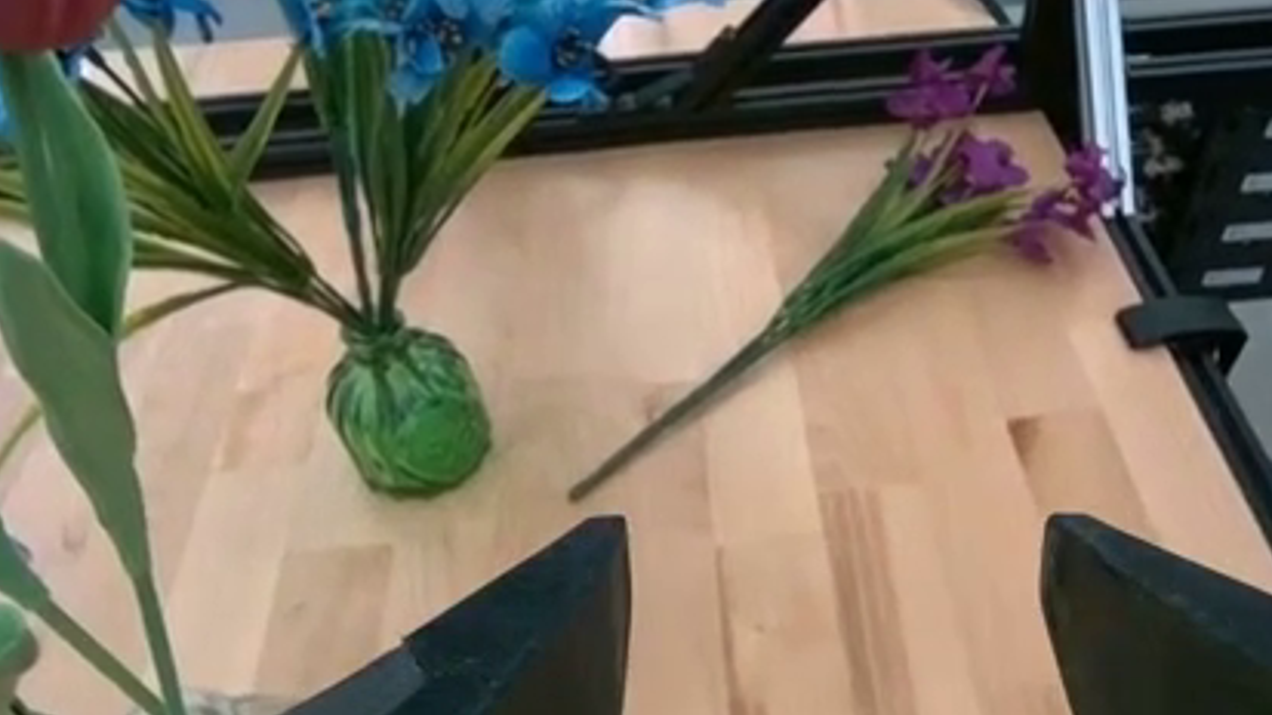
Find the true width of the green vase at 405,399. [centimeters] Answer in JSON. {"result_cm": 6.2}
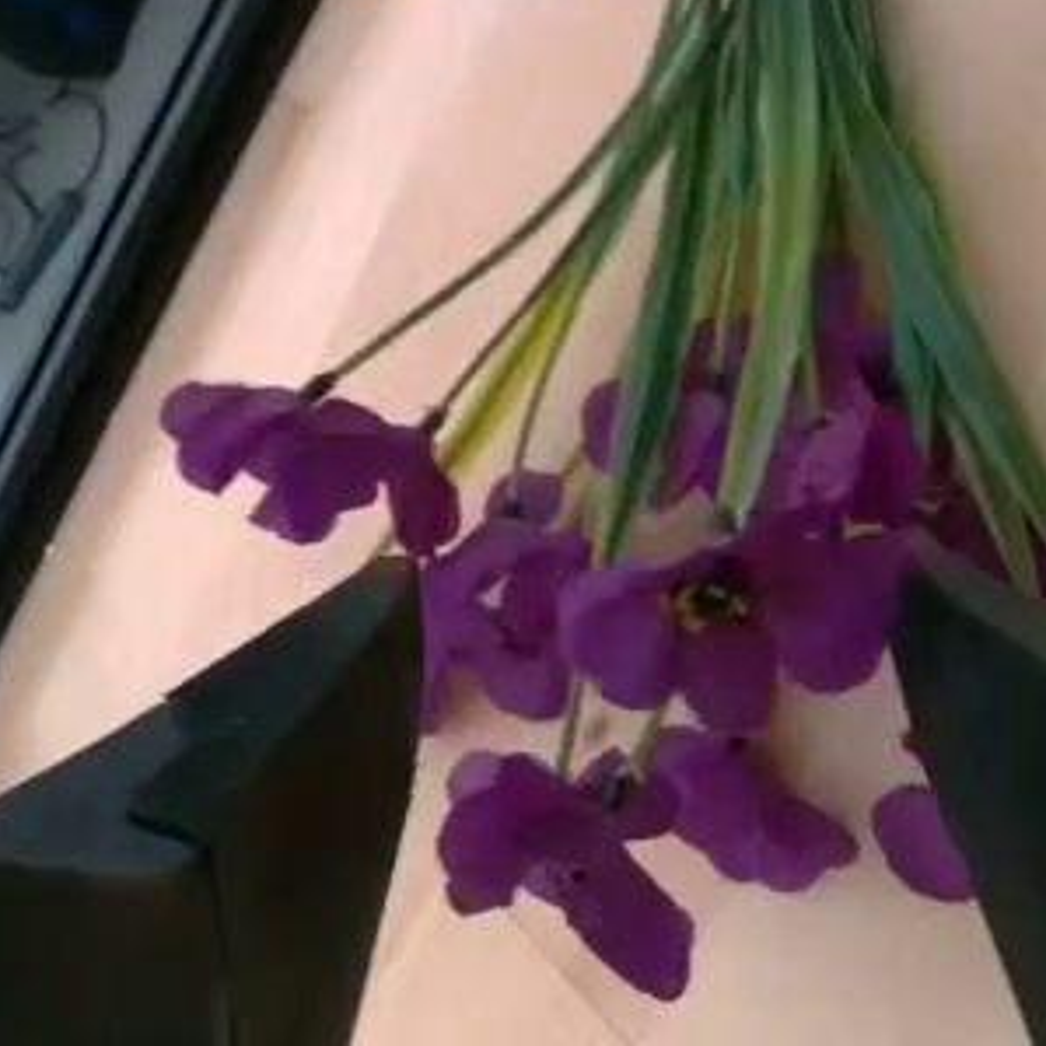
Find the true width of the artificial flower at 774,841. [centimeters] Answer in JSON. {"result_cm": 1.4}
